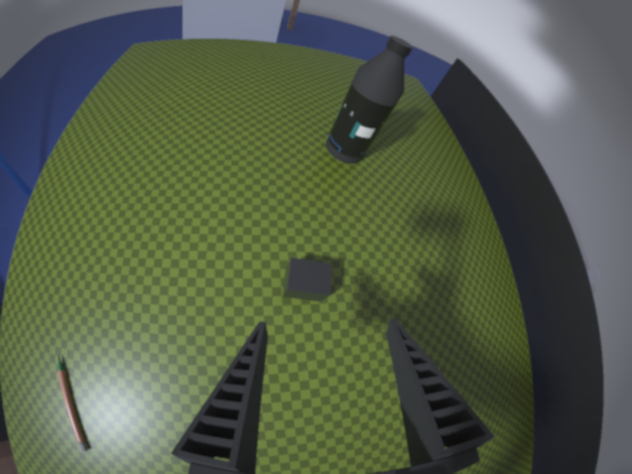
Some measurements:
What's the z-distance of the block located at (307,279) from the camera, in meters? 0.242 meters.
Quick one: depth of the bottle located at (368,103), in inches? 10.8 inches.
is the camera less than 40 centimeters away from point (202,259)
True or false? True.
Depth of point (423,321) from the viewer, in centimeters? 29.3 centimeters.
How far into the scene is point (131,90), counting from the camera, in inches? 13.1 inches.
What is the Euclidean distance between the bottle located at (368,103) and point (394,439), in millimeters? 403 millimeters.
